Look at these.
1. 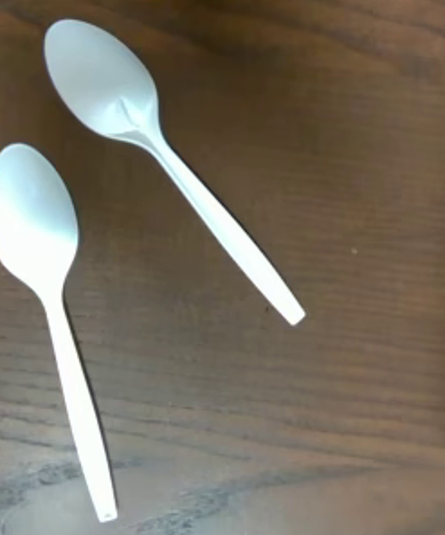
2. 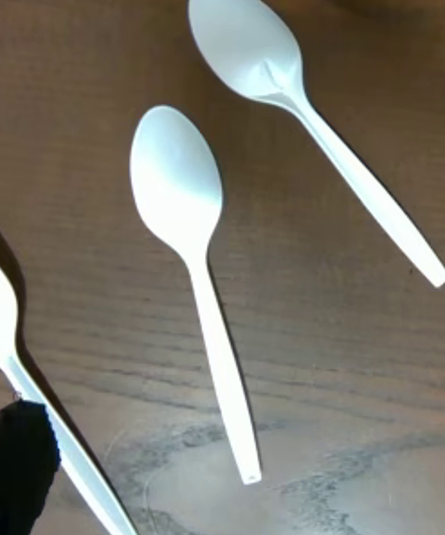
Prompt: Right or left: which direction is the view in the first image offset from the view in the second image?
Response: right

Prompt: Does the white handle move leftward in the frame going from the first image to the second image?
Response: no

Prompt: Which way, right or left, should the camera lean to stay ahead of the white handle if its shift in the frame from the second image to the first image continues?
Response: left

